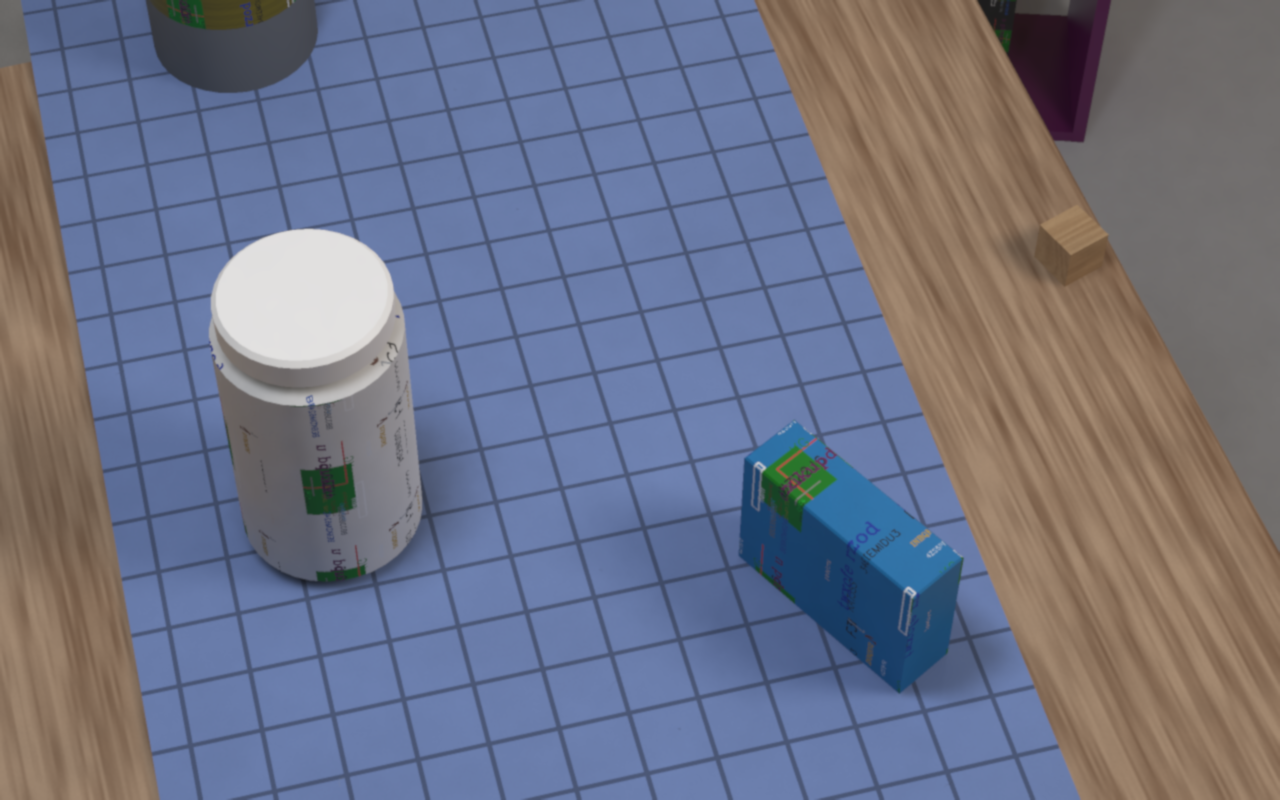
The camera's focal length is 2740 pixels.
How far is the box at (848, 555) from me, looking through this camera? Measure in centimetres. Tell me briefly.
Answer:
Roughly 102.2 centimeters.
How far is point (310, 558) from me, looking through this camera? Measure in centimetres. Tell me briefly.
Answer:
Roughly 106.6 centimeters.
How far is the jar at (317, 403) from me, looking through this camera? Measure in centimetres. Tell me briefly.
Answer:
Roughly 99.0 centimeters.
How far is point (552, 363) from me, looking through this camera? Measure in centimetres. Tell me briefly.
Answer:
Roughly 115.4 centimeters.
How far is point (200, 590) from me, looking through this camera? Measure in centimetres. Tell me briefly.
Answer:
Roughly 108.3 centimeters.
